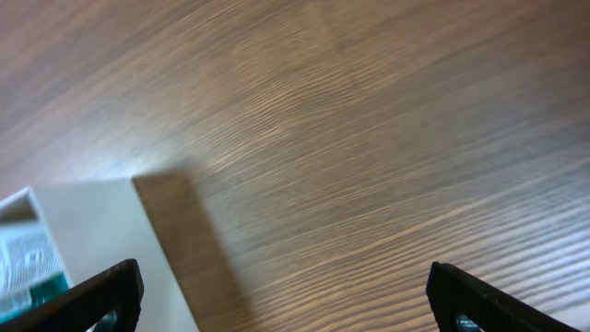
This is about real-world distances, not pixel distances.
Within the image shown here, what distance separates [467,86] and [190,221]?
0.915ft

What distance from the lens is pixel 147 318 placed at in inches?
9.67

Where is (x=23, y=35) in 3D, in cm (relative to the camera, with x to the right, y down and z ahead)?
(-29.8, -14.4, 33.0)

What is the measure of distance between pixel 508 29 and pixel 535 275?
200 millimetres

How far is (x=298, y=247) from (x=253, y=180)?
7.5cm

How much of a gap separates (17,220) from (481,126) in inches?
15.18

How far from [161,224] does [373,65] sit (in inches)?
10.00

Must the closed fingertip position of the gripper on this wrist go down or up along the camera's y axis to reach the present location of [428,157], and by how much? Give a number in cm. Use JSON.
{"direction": "up", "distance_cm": 4.2}

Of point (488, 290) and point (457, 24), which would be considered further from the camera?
point (457, 24)

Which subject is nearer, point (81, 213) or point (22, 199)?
point (22, 199)

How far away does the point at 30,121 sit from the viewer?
1.086 feet

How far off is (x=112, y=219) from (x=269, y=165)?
0.146 metres

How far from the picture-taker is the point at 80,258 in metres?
0.217

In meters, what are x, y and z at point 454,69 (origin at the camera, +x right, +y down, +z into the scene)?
(0.135, -0.079, 0.247)

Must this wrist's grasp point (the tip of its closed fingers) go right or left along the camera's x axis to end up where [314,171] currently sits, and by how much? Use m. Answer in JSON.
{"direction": "right", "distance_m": 0.021}

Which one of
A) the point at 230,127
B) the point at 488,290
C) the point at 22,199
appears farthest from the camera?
the point at 230,127

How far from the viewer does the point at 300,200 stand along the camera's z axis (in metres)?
0.274

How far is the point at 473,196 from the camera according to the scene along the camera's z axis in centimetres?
24.6

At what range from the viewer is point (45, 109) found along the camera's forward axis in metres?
0.327

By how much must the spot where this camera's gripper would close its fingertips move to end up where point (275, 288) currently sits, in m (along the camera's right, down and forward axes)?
(-0.016, 0.081, 0.187)

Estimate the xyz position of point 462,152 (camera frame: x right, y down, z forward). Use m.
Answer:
(0.141, -0.010, 0.247)

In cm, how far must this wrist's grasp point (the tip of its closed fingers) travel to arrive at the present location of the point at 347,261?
18.7

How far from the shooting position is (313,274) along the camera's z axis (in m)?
0.274

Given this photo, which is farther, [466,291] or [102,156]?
[102,156]

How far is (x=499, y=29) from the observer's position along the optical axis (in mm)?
240

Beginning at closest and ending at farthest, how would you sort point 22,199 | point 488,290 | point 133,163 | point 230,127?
point 488,290 < point 22,199 < point 230,127 < point 133,163

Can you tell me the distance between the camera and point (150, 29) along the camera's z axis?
0.983 ft
